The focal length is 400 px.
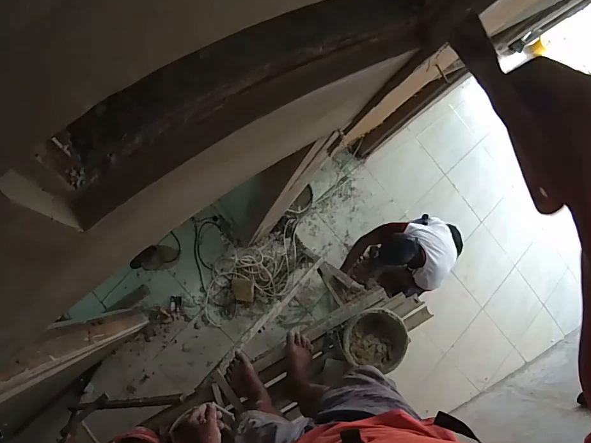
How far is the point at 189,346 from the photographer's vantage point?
2.196 m

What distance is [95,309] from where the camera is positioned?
81.82 inches

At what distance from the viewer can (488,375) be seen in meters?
2.505

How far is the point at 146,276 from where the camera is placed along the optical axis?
7.458 feet

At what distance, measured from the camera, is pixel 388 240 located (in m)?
2.091

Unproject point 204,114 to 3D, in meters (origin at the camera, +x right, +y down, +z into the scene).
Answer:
(-0.071, -0.078, 0.284)

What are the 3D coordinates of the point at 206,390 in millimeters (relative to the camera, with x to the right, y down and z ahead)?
(-325, 546, 1214)

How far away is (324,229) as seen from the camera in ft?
8.134

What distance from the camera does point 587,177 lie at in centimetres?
21.2

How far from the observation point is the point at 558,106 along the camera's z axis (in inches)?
8.59

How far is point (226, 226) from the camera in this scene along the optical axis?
2264 millimetres

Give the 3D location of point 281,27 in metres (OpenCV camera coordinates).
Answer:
(-0.019, -0.152, 0.288)
